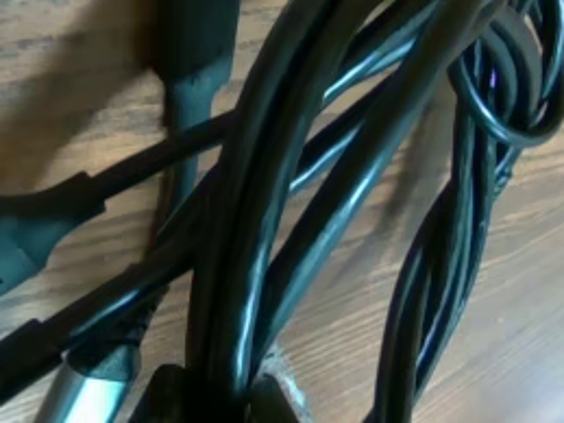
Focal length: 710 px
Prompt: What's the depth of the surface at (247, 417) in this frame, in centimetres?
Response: 8.2 centimetres, roughly.

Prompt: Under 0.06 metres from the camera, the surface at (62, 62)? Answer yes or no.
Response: No

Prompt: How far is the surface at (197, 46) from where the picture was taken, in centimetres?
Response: Approximately 11.2 centimetres.

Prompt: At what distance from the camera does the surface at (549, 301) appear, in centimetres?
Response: Depth: 38.5 centimetres.

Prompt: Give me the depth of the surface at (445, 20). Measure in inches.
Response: The surface at (445, 20) sits about 3.7 inches away.

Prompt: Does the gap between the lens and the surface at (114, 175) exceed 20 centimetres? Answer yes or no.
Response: No

